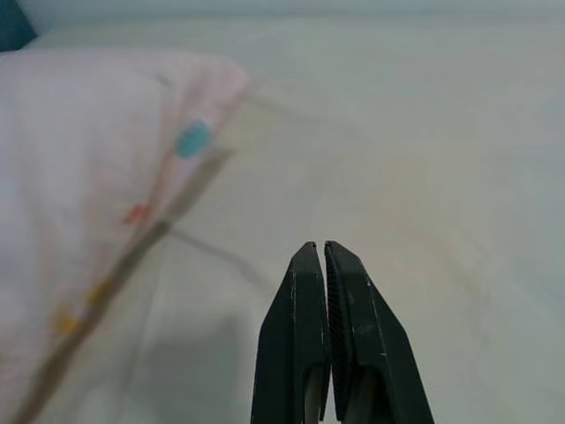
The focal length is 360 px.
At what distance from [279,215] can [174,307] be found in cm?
11.2

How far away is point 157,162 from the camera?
0.924 ft

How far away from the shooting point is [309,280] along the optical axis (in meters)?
0.085

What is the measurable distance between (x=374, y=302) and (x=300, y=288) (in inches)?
0.66

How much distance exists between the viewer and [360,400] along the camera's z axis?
0.071 meters

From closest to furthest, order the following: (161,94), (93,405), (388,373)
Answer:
(388,373) < (93,405) < (161,94)

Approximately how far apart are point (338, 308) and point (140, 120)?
0.240 meters

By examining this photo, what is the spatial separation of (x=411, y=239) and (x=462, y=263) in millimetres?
39

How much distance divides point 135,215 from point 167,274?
0.052m

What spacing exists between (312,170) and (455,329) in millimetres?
183

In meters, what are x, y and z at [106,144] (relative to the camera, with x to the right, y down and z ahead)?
(-0.124, -0.046, 0.252)

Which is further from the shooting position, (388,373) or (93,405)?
(93,405)

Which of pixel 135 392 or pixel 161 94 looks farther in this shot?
pixel 161 94

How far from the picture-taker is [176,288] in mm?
273

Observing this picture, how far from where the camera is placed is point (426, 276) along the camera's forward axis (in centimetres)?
25.8

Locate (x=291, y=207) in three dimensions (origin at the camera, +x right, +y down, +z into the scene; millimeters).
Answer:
(9, -2, 316)

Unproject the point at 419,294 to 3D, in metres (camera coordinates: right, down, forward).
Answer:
(0.096, 0.059, 0.249)

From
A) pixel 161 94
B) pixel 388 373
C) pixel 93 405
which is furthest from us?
pixel 161 94

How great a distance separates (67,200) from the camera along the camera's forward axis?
0.756 ft

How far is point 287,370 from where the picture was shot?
0.066 meters

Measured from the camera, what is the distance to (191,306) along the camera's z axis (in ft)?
0.858

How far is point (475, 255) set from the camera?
26.4cm

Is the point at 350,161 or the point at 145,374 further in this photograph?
the point at 350,161
